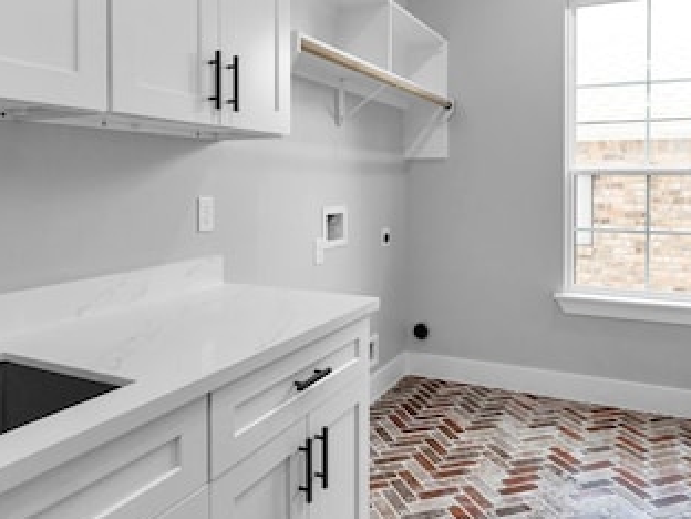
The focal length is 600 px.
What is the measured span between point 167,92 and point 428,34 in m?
2.45

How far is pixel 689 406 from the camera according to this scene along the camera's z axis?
3478mm

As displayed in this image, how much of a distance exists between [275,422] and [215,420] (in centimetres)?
25

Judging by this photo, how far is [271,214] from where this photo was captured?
2685 millimetres

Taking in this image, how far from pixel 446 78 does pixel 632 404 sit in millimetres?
2290

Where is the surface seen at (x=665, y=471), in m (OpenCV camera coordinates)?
(1.49, 0.96, 2.89)

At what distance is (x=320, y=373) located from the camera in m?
1.79

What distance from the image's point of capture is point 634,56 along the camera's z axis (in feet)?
11.2

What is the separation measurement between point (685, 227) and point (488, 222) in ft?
3.71

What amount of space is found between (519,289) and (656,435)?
1078 mm

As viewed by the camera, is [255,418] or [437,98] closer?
[255,418]

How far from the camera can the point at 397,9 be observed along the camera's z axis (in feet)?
10.2

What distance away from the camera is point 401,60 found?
391 cm

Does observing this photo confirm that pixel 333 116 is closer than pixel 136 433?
No

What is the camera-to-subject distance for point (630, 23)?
3.42 meters

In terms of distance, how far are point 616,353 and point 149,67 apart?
3.15 meters

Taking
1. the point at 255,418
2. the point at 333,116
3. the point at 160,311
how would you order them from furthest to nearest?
the point at 333,116 → the point at 160,311 → the point at 255,418

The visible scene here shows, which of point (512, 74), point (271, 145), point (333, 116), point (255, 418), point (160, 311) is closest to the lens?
point (255, 418)

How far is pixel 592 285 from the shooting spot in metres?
3.69

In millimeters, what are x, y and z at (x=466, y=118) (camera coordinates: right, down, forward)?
(801, -939, 3869)

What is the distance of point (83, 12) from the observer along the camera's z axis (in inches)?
53.4

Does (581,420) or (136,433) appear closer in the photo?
(136,433)

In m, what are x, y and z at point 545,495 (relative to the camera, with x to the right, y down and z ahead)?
(0.86, 0.99, 2.70)
